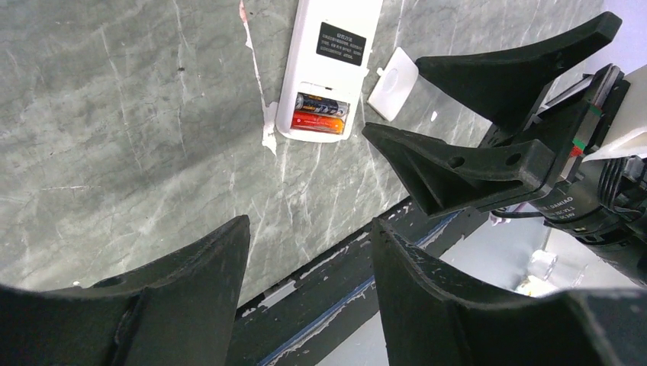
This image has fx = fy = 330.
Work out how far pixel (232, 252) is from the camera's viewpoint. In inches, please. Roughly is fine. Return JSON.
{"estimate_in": 5}
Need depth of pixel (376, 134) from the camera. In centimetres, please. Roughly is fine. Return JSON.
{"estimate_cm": 23}
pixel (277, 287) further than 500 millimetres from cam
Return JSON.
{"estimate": false}
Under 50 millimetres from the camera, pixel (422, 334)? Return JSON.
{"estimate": false}
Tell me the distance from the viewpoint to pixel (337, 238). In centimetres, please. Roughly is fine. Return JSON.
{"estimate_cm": 28}
